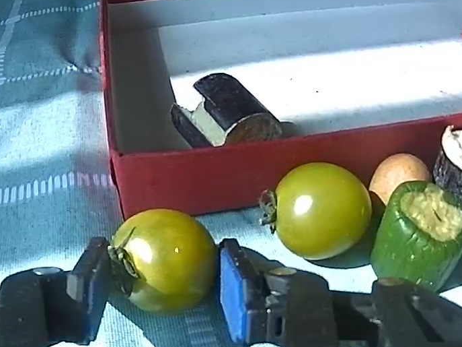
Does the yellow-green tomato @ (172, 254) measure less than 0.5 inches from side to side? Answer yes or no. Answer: No
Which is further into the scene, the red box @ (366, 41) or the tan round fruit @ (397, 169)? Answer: The red box
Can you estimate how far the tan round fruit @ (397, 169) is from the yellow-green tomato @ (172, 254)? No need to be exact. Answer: ~0.09 meters
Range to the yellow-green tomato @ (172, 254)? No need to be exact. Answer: ~0.14 meters
